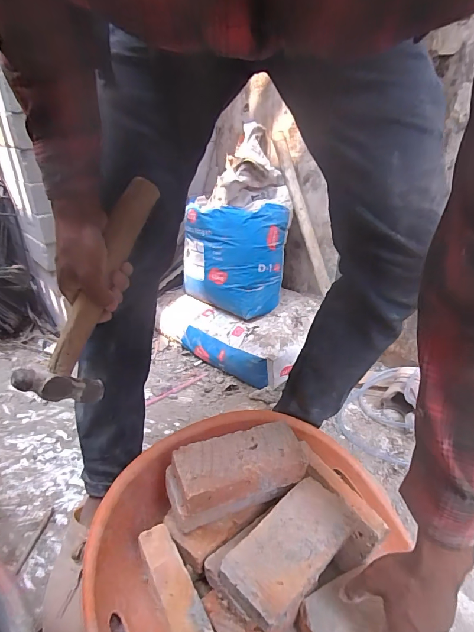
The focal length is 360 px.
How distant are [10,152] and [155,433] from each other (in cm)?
86.4

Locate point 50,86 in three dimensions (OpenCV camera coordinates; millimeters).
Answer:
(-185, -225, 385)

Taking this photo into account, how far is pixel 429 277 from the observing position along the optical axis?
0.916ft

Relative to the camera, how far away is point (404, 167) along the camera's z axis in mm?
415

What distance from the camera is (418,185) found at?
0.415 meters

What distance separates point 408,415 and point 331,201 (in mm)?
537

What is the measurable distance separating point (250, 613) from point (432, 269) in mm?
411

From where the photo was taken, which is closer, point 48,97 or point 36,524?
point 48,97

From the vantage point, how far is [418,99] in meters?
0.422

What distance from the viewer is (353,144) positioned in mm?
467

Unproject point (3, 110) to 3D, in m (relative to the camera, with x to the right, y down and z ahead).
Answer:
(-0.582, -0.504, 0.959)

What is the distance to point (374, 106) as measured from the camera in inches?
17.08

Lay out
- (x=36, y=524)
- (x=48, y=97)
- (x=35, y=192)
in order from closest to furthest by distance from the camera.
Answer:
(x=48, y=97)
(x=36, y=524)
(x=35, y=192)

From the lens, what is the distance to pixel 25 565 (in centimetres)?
52.5

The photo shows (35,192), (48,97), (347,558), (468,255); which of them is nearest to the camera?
(468,255)

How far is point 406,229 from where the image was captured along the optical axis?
0.421 meters

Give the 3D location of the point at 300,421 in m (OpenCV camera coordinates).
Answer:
(0.113, 0.191, 0.634)

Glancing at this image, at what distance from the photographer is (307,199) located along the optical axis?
1071mm

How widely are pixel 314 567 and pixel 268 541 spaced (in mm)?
61

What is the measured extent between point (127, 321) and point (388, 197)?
1.254 feet

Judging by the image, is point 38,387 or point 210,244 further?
point 210,244

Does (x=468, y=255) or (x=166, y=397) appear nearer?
(x=468, y=255)

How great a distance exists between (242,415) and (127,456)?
0.662ft
